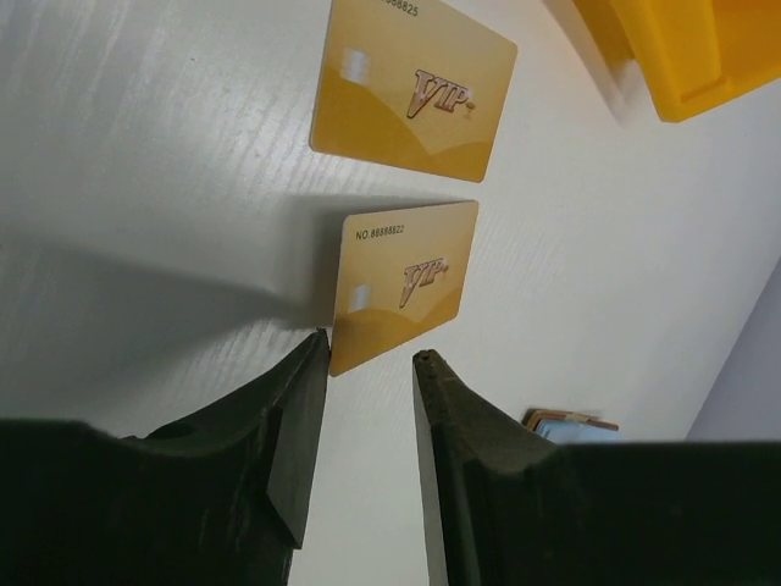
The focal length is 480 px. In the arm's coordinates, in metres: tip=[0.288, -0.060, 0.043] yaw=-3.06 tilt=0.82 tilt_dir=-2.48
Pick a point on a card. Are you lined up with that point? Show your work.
Card: at (416, 76)
Going straight down, the gripper lands at: (334, 333)
Offset right in the image ≈ 0.043 m
Offset up in the image ≈ 0.080 m
Image right, in the arm's axes = (cos(yaw), sin(yaw)) = (cos(-3.06), sin(-3.06)) = (-0.997, -0.082)
Image up, in the arm's axes = (-sin(yaw), cos(yaw)) = (0.082, -0.997)
Move = offset right × image right + offset up × image up = 0.043 × (-0.997, -0.082) + 0.080 × (0.082, -0.997) = (-0.036, -0.083) m
Goal = tip + move = (0.288, -0.060) + (-0.036, -0.083) = (0.252, -0.143) m
Length of the move = √((-0.036)² + (-0.083)²) = 0.090 m
Lined up (within 0.02 m)? 0.090 ≥ 0.02, so no
